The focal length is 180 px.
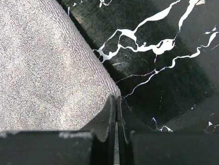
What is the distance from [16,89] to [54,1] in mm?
99

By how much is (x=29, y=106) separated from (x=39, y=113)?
0.013 meters

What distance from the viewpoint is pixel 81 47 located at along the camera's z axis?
0.166 meters

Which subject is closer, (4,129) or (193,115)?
(193,115)

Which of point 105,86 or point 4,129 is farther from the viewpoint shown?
point 4,129

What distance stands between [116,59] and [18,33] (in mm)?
103

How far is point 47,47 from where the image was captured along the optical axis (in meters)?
0.176

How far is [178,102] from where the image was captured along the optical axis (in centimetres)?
16.6

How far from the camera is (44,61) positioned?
0.180 m

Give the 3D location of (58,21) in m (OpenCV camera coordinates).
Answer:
(-0.048, -0.058, 0.168)

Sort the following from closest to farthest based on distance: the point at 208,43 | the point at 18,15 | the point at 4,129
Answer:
the point at 208,43 < the point at 18,15 < the point at 4,129

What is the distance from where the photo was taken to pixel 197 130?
0.546ft

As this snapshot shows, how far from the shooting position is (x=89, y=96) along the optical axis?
6.63 inches

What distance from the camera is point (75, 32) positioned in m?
0.167

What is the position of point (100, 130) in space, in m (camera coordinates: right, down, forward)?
(-0.004, 0.021, 0.081)

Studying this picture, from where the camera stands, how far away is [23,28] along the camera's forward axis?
0.179m

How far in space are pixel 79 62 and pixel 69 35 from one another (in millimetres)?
27

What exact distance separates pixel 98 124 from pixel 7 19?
0.158m

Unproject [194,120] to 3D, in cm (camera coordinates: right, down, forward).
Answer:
(8.2, 3.6, 16.6)

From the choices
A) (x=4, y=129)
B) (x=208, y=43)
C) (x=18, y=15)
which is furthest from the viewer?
(x=4, y=129)

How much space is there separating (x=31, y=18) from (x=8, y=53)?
0.147 ft

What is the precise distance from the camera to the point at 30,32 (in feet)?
0.583

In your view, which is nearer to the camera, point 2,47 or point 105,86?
point 105,86
